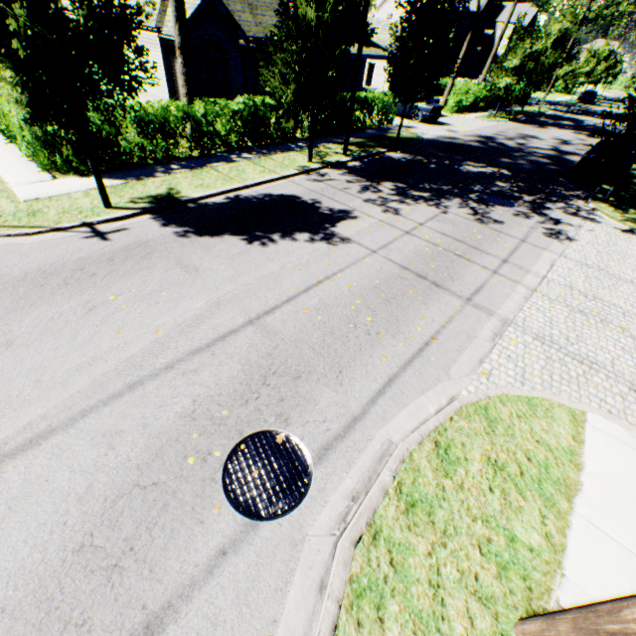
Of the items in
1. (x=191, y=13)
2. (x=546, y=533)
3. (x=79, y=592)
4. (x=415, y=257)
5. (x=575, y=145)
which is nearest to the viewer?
(x=79, y=592)

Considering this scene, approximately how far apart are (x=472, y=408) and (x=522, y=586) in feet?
7.19

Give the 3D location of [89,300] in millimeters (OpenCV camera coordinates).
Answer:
(-4370, -333, 6094)

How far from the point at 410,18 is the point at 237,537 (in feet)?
64.1

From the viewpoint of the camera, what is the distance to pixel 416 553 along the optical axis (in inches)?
139

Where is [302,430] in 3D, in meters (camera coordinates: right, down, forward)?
(-0.22, 1.63, 4.59)

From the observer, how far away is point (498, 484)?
4.20 m

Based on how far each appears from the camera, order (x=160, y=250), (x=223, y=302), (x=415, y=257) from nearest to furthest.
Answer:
(x=223, y=302) < (x=160, y=250) < (x=415, y=257)

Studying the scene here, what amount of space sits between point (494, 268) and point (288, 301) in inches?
227

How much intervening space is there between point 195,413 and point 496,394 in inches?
189

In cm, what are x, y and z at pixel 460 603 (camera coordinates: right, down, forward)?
(146, 293, 326)

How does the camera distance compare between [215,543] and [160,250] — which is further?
[160,250]

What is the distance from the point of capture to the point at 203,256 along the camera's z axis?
7.61m

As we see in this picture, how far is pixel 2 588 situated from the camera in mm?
3057

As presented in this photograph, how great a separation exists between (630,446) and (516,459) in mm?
1989

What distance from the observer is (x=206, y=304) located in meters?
6.36

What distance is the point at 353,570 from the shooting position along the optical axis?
11.0ft

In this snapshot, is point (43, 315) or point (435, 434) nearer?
point (435, 434)

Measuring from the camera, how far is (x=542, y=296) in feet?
25.5

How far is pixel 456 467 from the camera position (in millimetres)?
4312

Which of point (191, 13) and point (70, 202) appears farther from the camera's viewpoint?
point (191, 13)

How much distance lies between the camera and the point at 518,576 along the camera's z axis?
348 cm

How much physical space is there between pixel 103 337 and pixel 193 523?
355cm
